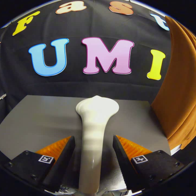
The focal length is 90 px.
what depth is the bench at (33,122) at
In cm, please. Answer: 20.9 centimetres
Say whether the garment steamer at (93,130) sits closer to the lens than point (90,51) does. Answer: Yes
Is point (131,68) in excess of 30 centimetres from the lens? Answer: Yes
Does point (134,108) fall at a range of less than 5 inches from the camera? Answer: No
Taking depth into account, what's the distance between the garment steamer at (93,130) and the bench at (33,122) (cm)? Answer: 19.4 centimetres
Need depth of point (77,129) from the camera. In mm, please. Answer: 207 millimetres
